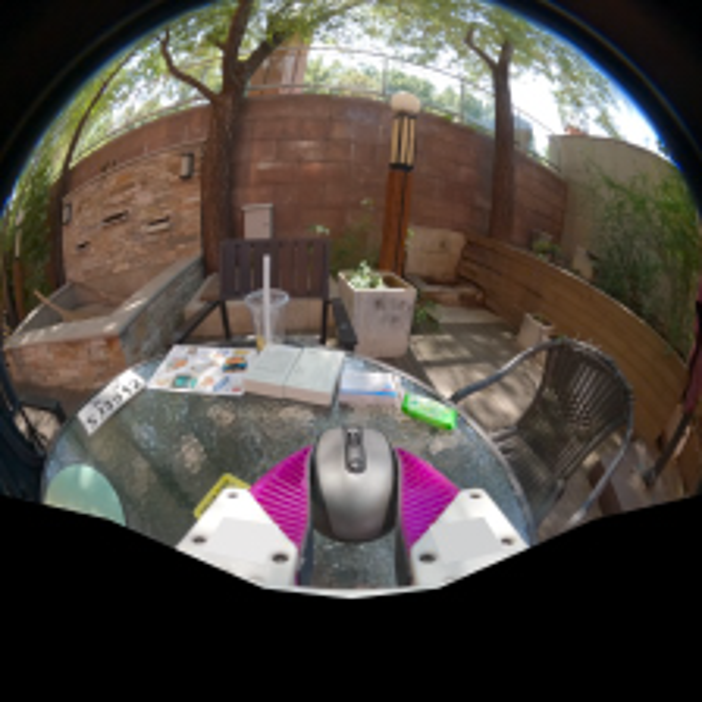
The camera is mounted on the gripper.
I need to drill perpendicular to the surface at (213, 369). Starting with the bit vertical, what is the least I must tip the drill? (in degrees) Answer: 0 deg
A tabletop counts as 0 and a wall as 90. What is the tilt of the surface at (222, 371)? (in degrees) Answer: 0 deg
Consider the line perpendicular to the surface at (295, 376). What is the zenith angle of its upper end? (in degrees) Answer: 2 deg
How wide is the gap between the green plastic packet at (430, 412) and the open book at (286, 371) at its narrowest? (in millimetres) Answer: 108 millimetres
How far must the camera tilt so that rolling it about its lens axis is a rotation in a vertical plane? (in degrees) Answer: 32 deg
